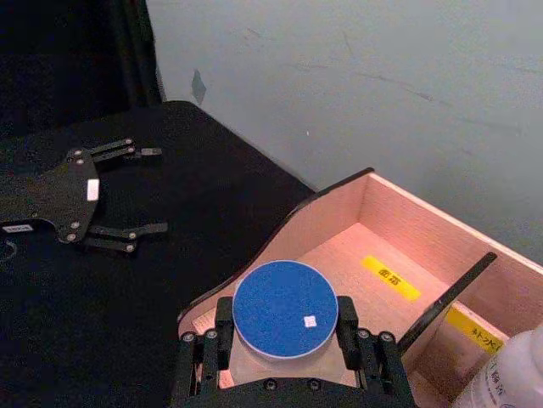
Find the true width of the lid located at (x=285, y=308). Report lengths in millimeters.
45
